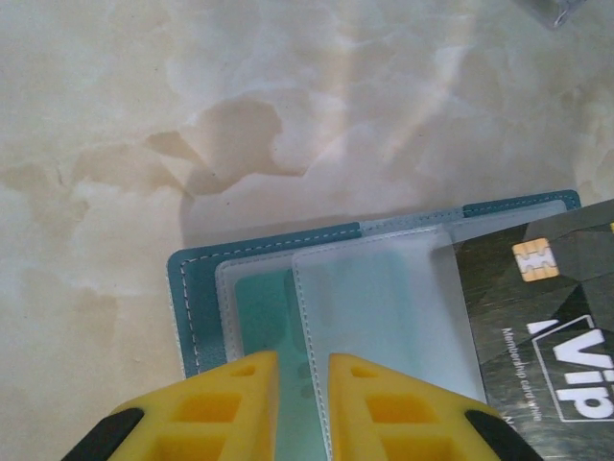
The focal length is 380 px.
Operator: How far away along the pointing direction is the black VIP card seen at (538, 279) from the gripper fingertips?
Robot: 17 millimeters
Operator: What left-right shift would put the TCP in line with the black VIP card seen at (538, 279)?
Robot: right: 64 millimeters
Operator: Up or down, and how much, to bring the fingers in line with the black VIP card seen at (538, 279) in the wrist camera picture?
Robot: up: 16 millimeters
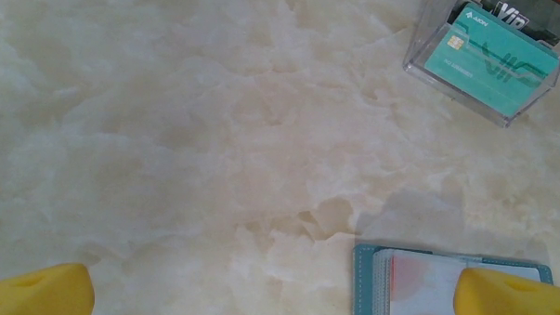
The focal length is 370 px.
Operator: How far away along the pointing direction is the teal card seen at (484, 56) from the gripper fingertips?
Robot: 216 millimeters
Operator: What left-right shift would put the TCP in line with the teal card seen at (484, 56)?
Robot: right: 163 millimeters
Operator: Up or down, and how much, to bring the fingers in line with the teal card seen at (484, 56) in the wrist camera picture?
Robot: up: 15 millimeters
